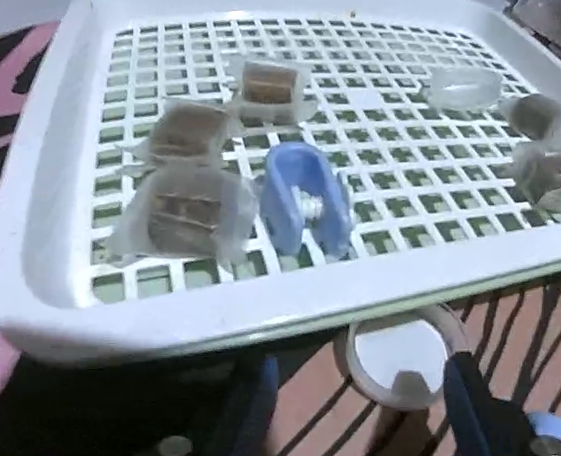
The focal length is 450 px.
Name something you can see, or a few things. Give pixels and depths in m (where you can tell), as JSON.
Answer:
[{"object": "white round lid", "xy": [400, 362], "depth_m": 0.136}, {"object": "clear small cup", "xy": [466, 88]}, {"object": "white grid tray", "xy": [24, 293], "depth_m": 0.106}, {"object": "blue clip", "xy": [305, 205], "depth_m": 0.145}]

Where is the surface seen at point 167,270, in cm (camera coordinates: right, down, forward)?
(-3.7, 1.4, 14.5)

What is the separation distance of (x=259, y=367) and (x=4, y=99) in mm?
223

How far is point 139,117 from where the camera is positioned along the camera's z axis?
0.197 m

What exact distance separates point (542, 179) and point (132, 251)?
172 mm

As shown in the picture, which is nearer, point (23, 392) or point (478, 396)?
point (478, 396)

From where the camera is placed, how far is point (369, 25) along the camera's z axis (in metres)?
0.294

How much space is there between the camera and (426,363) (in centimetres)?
13.7

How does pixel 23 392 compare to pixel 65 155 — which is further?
pixel 65 155

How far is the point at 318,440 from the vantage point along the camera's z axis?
12.3 centimetres

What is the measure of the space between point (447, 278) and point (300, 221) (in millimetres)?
48

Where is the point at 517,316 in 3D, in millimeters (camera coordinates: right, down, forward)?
(93, 35, 157)

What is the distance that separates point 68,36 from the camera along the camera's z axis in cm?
20.2

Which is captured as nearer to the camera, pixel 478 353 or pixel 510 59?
pixel 478 353

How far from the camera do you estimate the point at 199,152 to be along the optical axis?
6.31 inches

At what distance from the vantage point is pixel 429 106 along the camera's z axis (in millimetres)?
228

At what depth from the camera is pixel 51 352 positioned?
99mm

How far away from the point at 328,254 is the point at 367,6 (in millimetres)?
235
